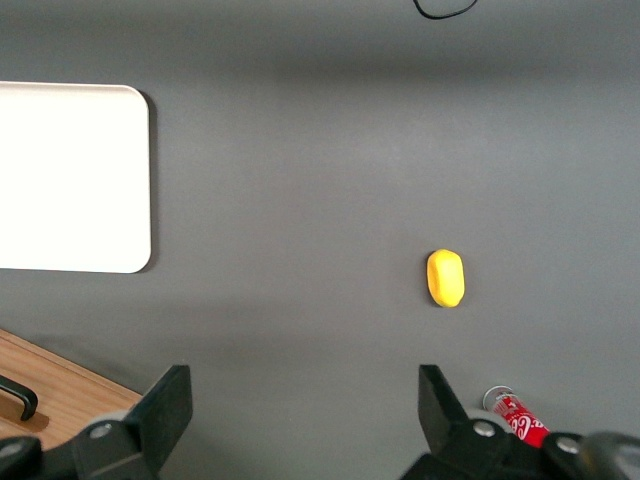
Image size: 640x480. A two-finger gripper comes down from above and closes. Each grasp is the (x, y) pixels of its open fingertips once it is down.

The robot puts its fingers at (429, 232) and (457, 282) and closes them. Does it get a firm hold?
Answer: No

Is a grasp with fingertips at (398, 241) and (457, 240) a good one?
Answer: No

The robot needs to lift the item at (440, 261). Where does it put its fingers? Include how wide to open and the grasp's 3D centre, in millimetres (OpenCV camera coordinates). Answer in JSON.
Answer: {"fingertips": [[421, 278], [465, 276]], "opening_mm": 63, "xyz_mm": [170, 53, 552]}

